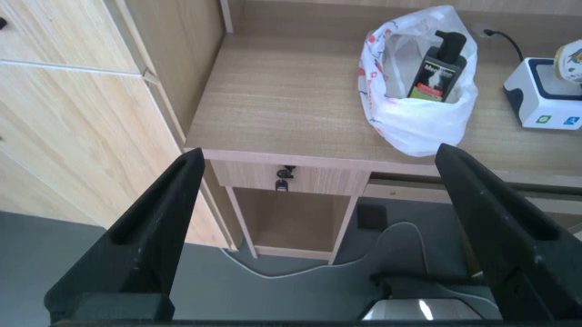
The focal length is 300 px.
Checking: how far is the drawer lock at (284,177) from the pump bottle at (437,67)?
12.1 in
Checking: how far is the bag at (418,82) from the spot at (335,248)?
23.1 in
Checking: how far is the spot at (500,291) from the spot at (355,183)?
18.8 in
